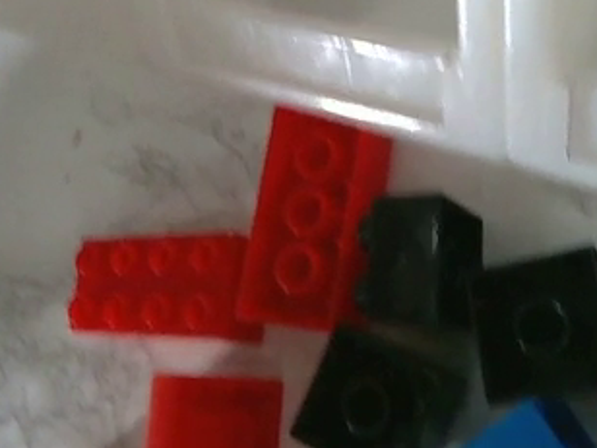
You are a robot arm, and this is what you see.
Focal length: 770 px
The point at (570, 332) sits 16.9 centimeters from the camera.
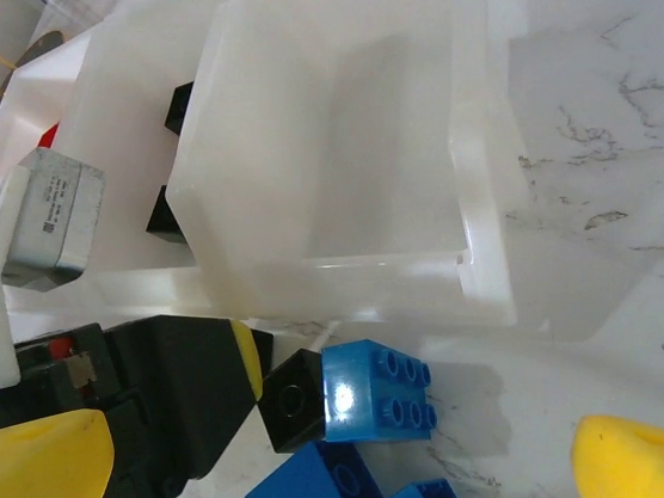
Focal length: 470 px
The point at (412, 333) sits 20.2 centimeters from the camera.
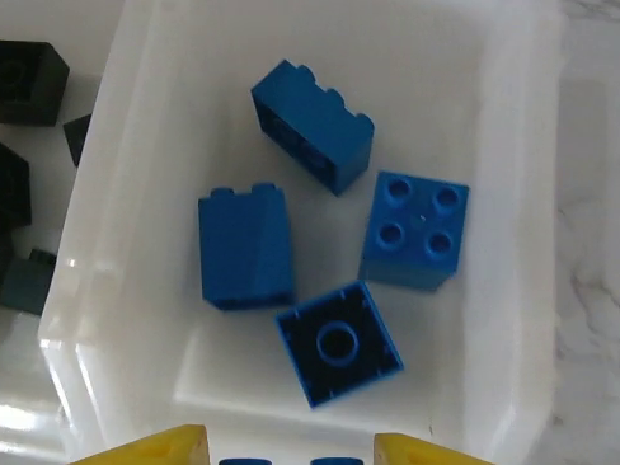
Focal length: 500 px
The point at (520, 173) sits 14.1 centimeters from the camera.
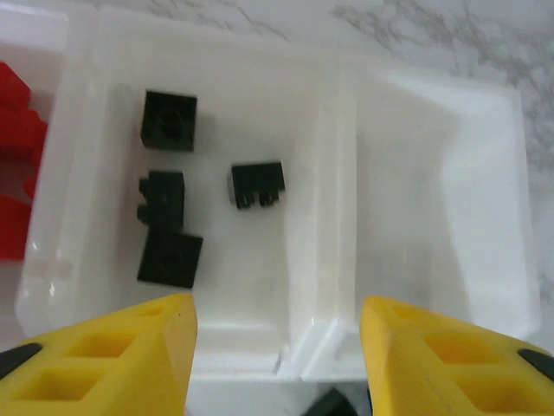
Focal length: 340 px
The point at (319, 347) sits 17.2 centimeters from the camera.
